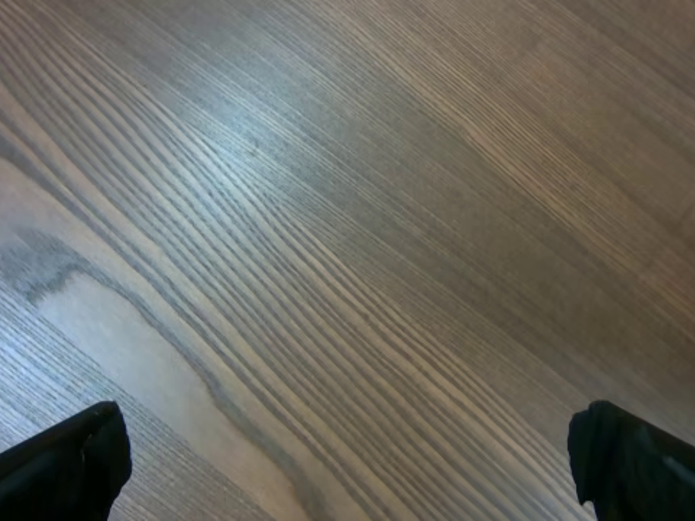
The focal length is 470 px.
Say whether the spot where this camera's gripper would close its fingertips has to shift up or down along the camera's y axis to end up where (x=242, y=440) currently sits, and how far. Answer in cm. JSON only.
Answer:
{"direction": "down", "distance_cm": 7.9}

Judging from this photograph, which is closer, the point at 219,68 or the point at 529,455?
the point at 529,455

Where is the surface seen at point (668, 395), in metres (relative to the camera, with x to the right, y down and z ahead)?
(0.219, 0.092, 0.312)

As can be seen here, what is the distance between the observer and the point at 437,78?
13.13 inches

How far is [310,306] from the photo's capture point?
1.010 ft

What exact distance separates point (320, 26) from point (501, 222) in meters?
0.188

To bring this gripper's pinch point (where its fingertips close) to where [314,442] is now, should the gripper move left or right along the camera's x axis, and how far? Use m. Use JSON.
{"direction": "left", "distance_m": 0.022}

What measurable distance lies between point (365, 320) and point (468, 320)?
69mm

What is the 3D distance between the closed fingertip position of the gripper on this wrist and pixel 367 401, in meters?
0.215

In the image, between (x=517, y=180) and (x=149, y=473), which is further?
(x=517, y=180)

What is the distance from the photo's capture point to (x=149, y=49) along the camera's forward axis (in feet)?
1.065

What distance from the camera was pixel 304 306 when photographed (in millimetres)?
308

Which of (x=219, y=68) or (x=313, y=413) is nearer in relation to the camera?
(x=313, y=413)

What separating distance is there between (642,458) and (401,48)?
319 millimetres

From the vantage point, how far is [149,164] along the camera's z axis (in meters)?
0.314

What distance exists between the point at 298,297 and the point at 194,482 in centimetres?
13.1

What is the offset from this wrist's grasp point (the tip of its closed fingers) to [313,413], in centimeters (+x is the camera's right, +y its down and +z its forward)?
(-2.3, 6.3, 20.4)

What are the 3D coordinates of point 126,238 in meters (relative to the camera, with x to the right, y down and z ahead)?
(-0.143, -0.015, 0.307)

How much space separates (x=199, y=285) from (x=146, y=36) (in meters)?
0.177

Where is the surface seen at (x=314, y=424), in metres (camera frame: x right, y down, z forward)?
(-0.021, 0.104, 0.298)

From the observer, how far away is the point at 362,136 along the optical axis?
32.4cm

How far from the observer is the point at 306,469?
0.967ft

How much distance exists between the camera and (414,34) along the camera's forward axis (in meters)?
0.337

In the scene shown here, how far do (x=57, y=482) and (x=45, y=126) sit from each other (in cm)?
30.9

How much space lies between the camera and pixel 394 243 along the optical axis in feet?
1.036
